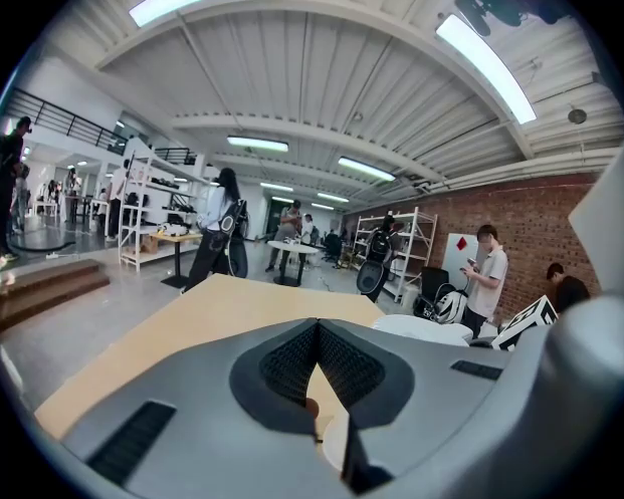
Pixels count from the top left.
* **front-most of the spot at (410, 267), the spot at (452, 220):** The spot at (452, 220).
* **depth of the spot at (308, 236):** 4.8 meters.
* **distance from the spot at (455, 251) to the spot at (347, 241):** 3.9 meters.
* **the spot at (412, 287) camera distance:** 2.6 meters.
